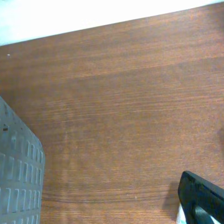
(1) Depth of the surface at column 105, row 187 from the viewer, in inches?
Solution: I'd estimate 14.7 in.
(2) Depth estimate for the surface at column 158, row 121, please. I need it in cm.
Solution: Looks like 41.5 cm.
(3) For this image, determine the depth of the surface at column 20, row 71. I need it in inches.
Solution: Close to 19.8 in.
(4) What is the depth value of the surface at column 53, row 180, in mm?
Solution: It's about 386 mm away.
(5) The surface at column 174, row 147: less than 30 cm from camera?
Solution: no
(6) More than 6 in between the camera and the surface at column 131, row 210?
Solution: yes
